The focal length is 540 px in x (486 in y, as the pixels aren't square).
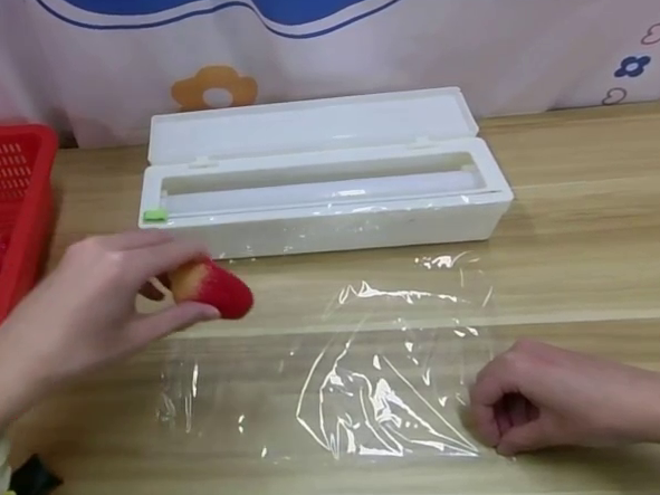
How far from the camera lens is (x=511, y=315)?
530mm

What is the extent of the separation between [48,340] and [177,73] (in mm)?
393

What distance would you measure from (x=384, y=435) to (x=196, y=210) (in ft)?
0.895

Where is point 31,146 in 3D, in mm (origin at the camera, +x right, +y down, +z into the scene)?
(-320, -118, 525)

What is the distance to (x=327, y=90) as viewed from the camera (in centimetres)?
61.9

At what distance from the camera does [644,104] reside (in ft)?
2.361

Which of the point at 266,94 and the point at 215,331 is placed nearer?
the point at 215,331

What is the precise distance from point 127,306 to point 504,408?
318mm

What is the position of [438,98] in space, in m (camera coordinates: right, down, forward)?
(0.112, -0.173, 0.574)

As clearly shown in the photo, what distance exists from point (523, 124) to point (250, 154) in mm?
362

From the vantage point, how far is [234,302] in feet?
1.208

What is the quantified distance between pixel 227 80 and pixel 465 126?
0.261 m

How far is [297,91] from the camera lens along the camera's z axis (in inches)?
24.06

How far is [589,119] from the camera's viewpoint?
0.704 m

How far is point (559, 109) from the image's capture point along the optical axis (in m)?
0.714

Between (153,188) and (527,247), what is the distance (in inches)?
14.78

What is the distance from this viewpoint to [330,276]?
54.1 centimetres

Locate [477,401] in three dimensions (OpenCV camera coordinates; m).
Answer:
(0.106, 0.126, 0.447)

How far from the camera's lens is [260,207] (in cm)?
52.9
